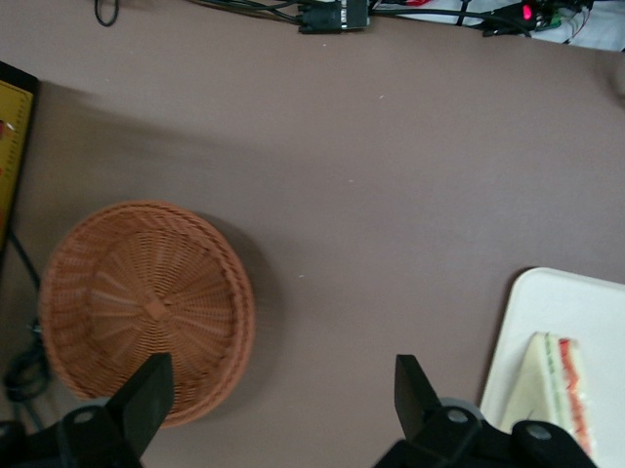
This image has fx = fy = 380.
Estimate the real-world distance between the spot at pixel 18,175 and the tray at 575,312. 77.6 centimetres.
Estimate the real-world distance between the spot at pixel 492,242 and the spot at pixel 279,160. 29.4 centimetres.
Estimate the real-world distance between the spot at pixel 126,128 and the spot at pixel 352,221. 34.5 centimetres.
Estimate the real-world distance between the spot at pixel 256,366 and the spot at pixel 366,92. 39.5 centimetres.
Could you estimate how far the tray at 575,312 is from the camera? 46.3 centimetres.
